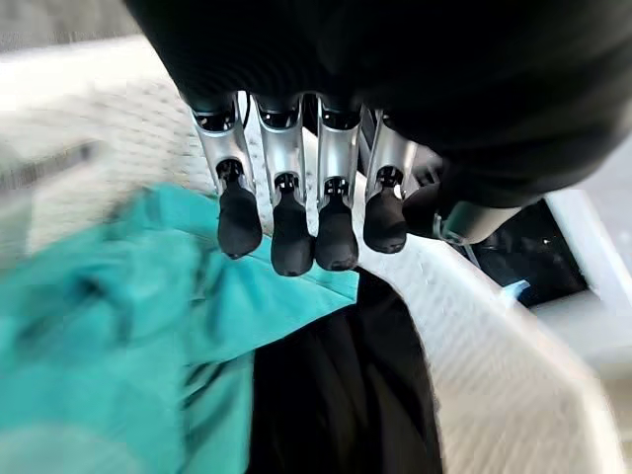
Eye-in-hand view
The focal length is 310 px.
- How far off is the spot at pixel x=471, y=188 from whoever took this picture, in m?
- 0.071 m.
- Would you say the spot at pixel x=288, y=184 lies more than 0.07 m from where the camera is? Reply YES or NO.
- YES.
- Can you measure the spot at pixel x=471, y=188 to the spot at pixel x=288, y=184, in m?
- 0.072 m.
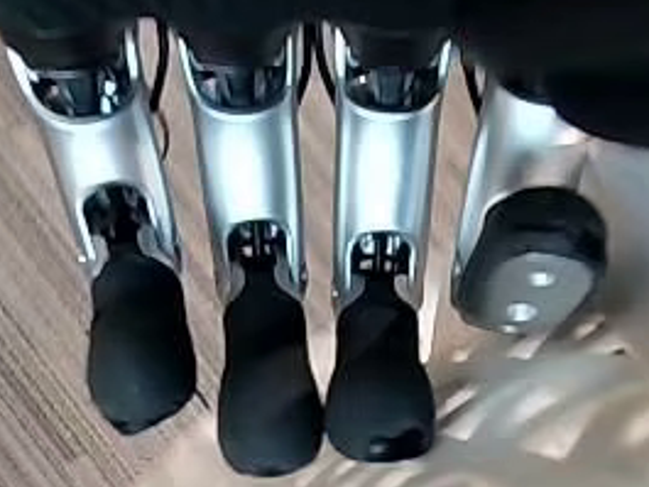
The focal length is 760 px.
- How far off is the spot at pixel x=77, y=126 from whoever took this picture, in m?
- 0.121 m.
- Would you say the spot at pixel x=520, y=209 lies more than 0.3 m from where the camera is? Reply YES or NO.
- NO.
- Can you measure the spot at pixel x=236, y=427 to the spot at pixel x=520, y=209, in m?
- 0.054 m.
